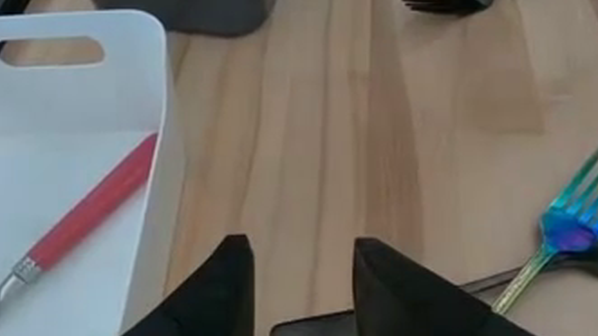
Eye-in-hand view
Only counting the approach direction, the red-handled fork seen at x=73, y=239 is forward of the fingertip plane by 6.2 inches.
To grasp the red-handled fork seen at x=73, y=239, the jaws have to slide left.
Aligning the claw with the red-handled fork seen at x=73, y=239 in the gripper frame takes 4.1 inches left and 2.9 inches down.
